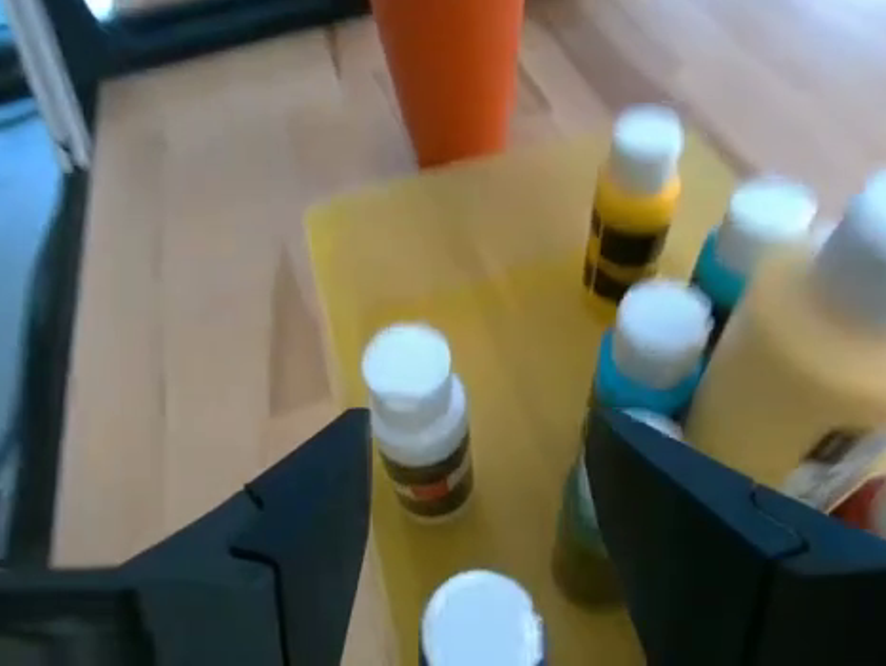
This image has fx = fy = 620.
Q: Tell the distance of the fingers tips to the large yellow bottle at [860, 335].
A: Roughly 84 millimetres.
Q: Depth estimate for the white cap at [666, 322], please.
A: Roughly 184 millimetres.
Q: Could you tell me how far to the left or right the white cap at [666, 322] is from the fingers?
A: 60 millimetres right.
